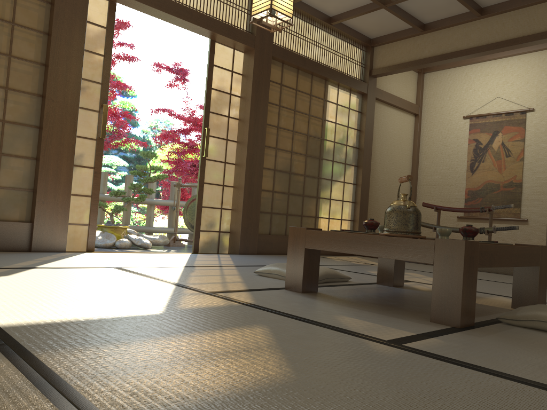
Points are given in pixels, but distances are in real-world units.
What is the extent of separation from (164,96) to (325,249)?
9.65 meters

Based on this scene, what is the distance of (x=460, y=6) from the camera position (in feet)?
17.8

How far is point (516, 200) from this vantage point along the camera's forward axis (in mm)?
6317

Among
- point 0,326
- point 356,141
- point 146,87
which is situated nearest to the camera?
point 0,326

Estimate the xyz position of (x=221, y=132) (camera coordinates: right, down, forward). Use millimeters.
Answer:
(-554, -777, 5087)

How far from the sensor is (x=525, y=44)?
509 centimetres

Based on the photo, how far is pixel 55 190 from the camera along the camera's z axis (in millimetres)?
3749

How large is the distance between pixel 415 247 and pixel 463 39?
4479 millimetres

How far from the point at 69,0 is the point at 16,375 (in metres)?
3.59

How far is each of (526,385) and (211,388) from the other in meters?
0.80

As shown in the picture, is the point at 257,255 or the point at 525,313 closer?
the point at 525,313

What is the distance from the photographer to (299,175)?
5.76 metres

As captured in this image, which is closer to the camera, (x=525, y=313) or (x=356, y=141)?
(x=525, y=313)

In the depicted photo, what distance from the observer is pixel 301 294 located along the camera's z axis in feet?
8.13

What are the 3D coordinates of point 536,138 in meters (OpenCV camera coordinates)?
(3.45, -0.88, 6.21)

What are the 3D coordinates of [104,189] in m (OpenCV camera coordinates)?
(-2.45, -0.22, 6.85)

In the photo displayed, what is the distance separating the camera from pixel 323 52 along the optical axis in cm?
600

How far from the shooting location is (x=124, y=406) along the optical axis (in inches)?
34.9

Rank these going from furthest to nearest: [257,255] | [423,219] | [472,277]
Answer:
[423,219]
[257,255]
[472,277]

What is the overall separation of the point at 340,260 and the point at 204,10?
2.97 m

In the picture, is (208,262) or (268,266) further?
(208,262)

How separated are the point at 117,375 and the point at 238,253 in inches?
157

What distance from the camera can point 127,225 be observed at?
7.12m
